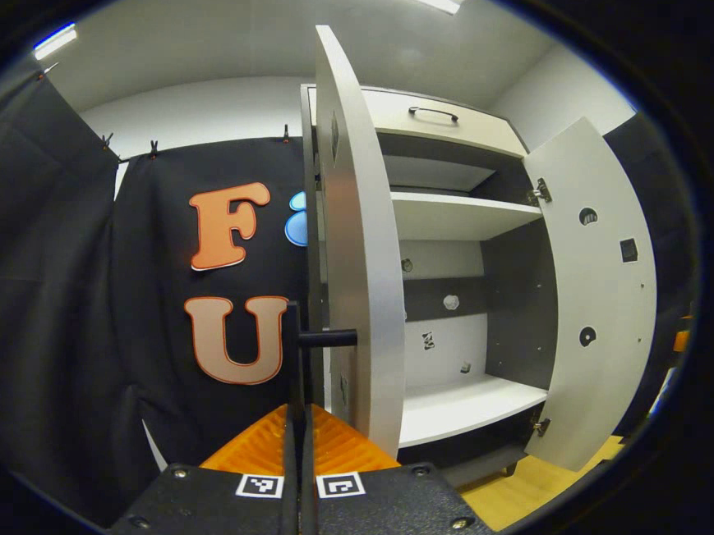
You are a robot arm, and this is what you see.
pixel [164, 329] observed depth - 63 centimetres.
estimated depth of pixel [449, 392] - 59 centimetres.
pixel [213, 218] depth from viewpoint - 73 centimetres.
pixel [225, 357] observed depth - 67 centimetres.
